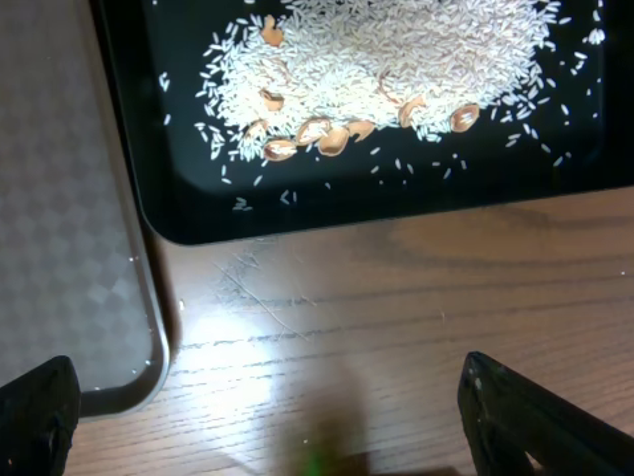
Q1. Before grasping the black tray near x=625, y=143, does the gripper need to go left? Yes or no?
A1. no

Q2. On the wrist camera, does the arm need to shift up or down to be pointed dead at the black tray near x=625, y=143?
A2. up

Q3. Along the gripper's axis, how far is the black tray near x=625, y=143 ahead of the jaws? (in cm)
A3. 17.0 centimetres

